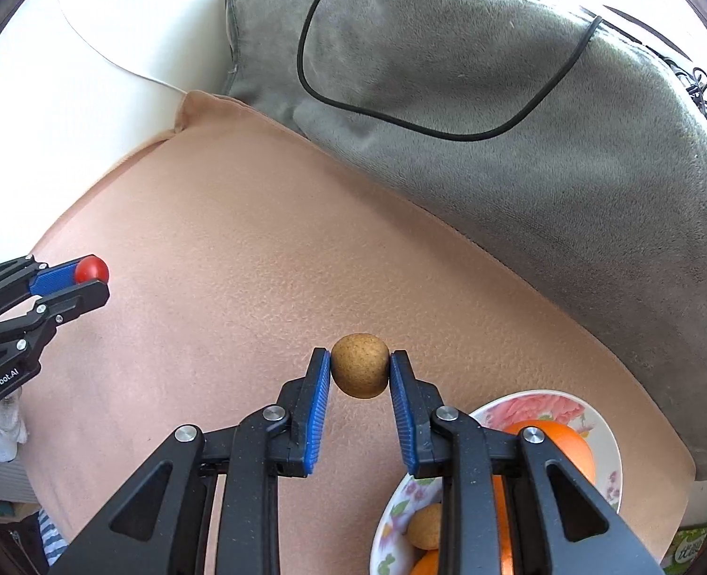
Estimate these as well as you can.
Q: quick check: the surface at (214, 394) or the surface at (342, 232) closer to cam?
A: surface at (214, 394)
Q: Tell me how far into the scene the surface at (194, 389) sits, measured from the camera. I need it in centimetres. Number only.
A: 15.6
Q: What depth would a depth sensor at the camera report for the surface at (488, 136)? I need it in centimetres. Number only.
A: 11.5
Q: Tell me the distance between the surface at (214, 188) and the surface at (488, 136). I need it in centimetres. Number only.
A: 22.8
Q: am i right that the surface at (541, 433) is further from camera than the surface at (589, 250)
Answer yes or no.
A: No
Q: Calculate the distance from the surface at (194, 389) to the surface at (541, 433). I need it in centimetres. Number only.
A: 18.2
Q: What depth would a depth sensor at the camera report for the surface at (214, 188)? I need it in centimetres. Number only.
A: 23.5
